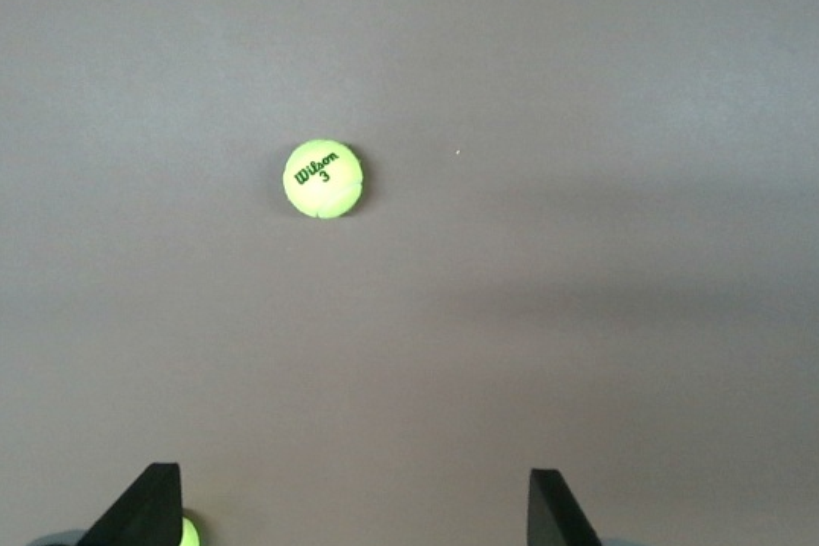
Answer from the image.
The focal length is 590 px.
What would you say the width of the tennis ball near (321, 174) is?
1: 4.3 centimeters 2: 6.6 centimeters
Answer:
2
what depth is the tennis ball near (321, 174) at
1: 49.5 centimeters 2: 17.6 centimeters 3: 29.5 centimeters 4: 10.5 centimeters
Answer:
1
